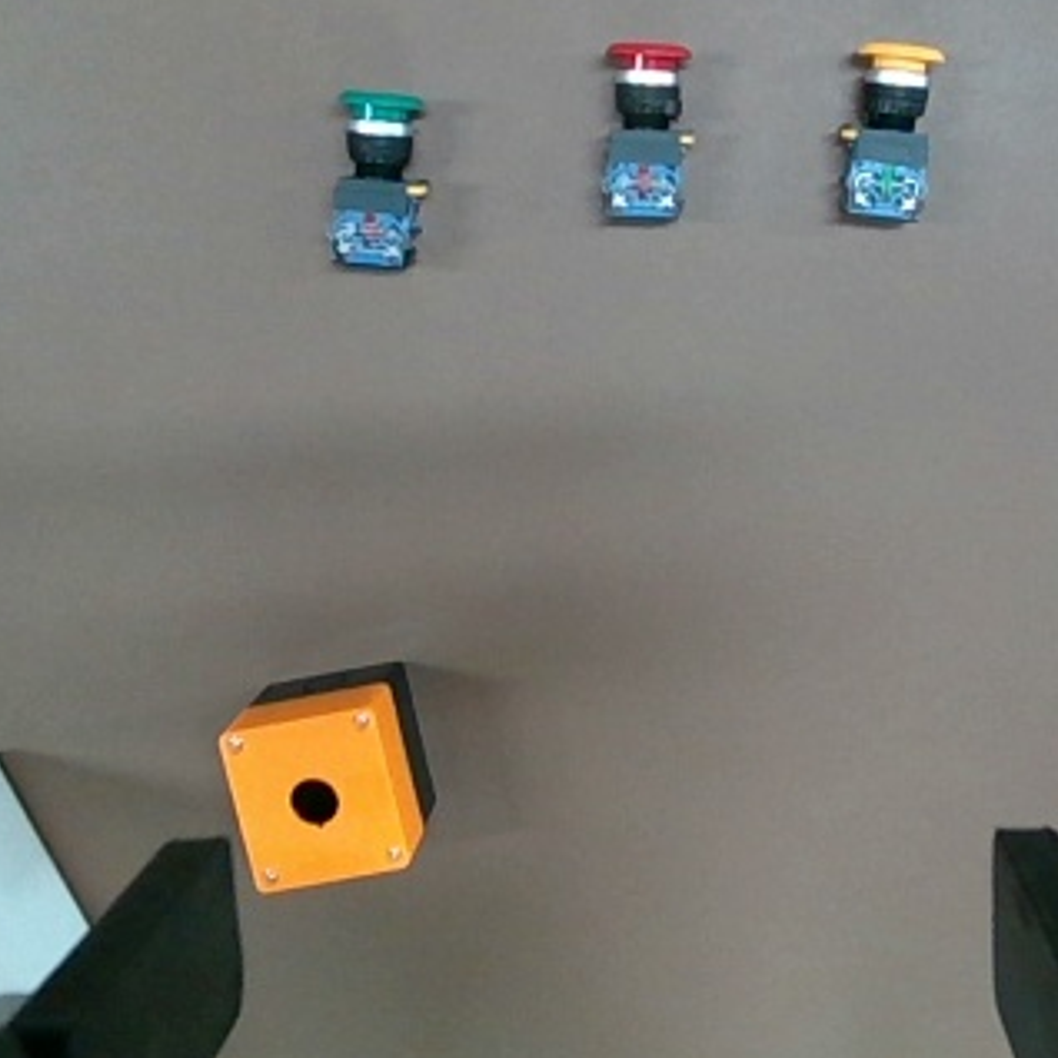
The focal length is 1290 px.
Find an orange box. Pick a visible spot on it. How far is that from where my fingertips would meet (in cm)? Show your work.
Where the fingertips would meet: at (615, 856), depth ≈ 16.4 cm
Orange box: at (327, 756), depth ≈ 57.8 cm
Forward = object depth − fingertip depth = 57.8 − 16.4 = 41.4 cm
Right of the fingertips ≈ -15.7 cm
Down from the fingertips ≈ 10.7 cm
Straight-line distance = √(forward² + right² + down²) = √(41.4² + (-15.7)² + 10.7²) = 45.6 cm
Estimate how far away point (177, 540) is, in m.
0.629
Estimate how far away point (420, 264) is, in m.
0.612
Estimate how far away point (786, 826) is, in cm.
64.8
